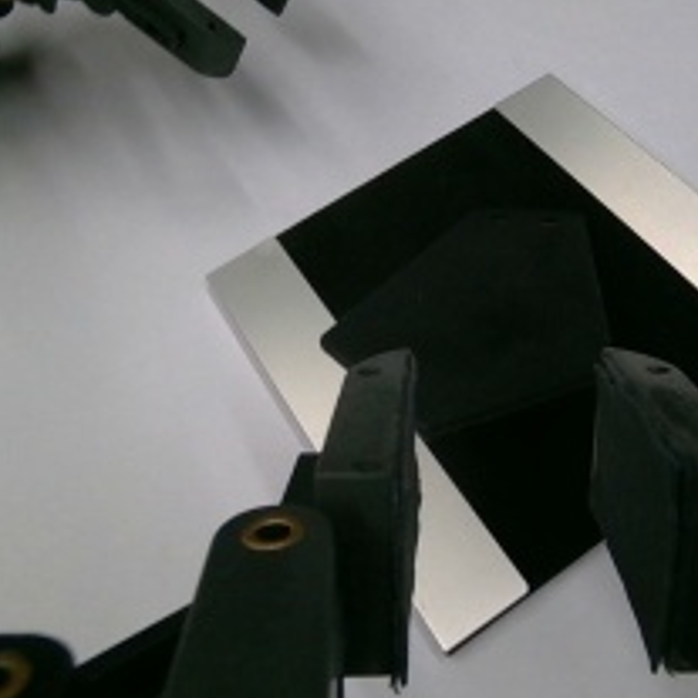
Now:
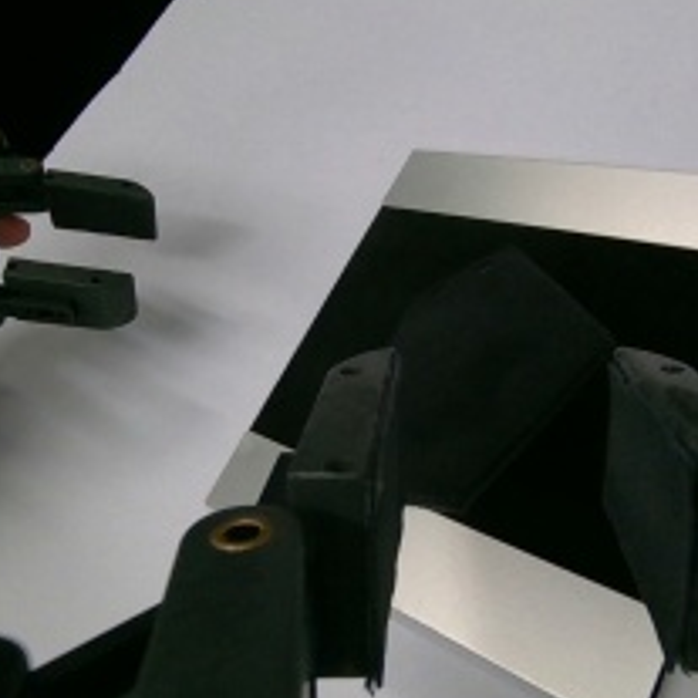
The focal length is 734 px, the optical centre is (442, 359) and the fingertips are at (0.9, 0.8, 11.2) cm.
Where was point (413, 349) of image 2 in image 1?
[449, 265]
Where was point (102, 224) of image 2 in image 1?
out of view
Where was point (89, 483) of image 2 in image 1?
[112, 198]
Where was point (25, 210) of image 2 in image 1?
out of view
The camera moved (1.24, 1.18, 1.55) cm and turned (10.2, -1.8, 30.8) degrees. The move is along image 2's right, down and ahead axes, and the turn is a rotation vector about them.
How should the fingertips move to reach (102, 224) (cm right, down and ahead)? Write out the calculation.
Same point in image 1: out of view, so can't triangulate
Depth by eye ≈ 29.2 cm
Right of the camera = (x - centre x) * depth / focal length = (102 - 442) * 29.2 / 734 = -13.5 cm
Down from the camera = (y - centre y) * depth / focal length = (224 - 359) * 29.2 / 734 = -5.4 cm
From the fingertips = (right, down, depth) - fingertips = (-13.5, -5.4, 29.2) - (0.9, 0.8, 11.2) = (-14.4, -6.2, 18.0) cm
Would the fingertips close on that exact spot? no
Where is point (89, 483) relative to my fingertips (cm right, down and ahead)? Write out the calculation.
Same point in image 1: (112, 198)
Lens distortion: small
With the camera's turn undone = (112, 198) rotated by (-10.2, 1.8, -30.8) degrees = (138, 508)
Parallax in x = 138 - 89 = 49 px
Pixels from centre = 138 - 442 = -304 px
Depth = (focal length * move right - pixels from centre * move ahead) / parallax = (734 * 1.24 - (-304) * 1.55) / 49 = (910.16 - (-471.2)) / 49 = 1381.36 / 49 = 28.2 cm
Right of the camera = (x - centre x) * depth / focal length = (89 - 442) * 28.2 / 734 = -13.6 cm
Down from the camera = (y - centre y) * depth / focal length = (483 - 359) * 28.2 / 734 = 4.8 cm
From the fingertips = (right, down, depth) - fingertips = (-13.6, 4.8, 28.2) - (0.9, 0.8, 11.2) = (-14.5, 4.0, 17.0) cm
Would the fingertips close on that exact spot? no
